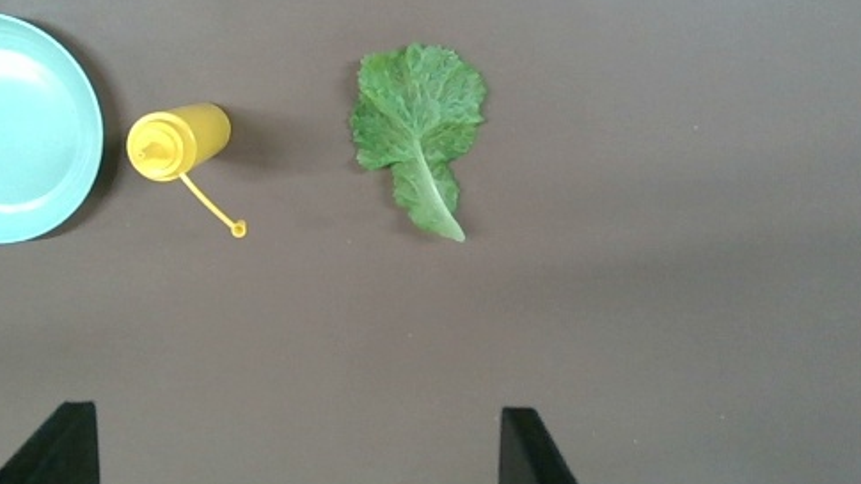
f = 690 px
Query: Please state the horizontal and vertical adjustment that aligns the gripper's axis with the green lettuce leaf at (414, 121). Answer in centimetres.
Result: 6.9 right and 5.5 up
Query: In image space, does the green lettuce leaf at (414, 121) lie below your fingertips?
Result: no
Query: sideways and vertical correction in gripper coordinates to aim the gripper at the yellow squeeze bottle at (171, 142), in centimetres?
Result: 10.5 left and 4.6 up
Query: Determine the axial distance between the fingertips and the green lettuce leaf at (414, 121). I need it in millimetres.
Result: 429
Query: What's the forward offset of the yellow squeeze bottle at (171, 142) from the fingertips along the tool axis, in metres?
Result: 0.301
